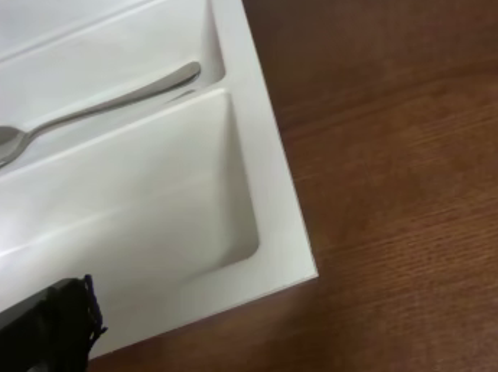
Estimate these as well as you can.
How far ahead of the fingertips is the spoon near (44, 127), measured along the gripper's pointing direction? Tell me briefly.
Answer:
22.1 cm or so.
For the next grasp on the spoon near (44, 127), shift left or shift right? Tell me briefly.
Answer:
left
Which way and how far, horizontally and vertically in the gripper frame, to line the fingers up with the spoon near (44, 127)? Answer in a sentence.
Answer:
Move the gripper 18.7 cm left and 6.0 cm down.
